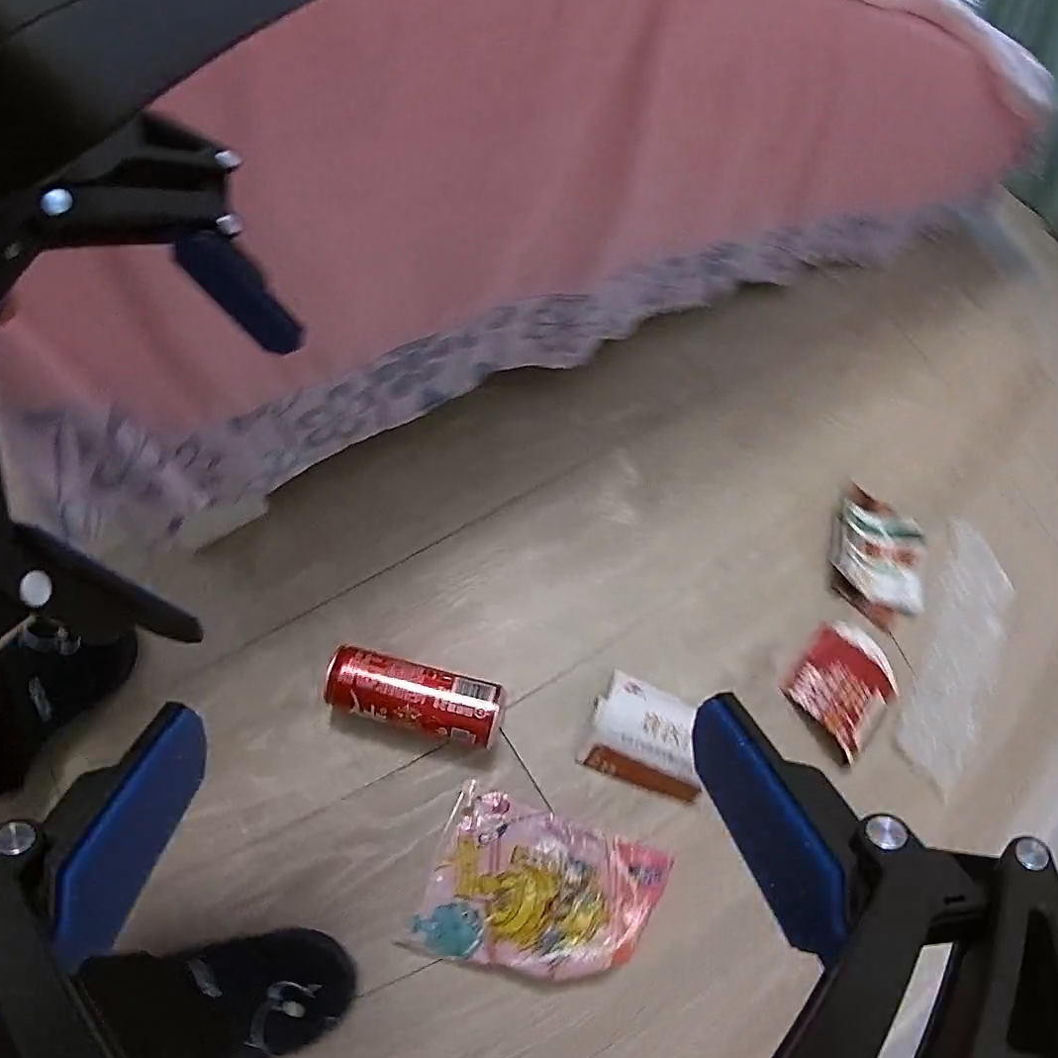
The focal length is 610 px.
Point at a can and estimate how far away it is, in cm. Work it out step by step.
Location: (389, 690)
Edges: (326, 673), (499, 719)
Size in the image = √((499 − 326)² + (719 − 673)²) = 179 px
Actual size ≈ 14.0 cm
Depth = focal length × actual size ÷ size in the image = 610 × 14.0 ÷ 179 = 47.7 cm
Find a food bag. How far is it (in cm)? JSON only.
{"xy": [527, 891], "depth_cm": 43.9}
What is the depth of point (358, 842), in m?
0.46
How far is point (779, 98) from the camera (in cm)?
37.0
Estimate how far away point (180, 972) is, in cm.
40.3
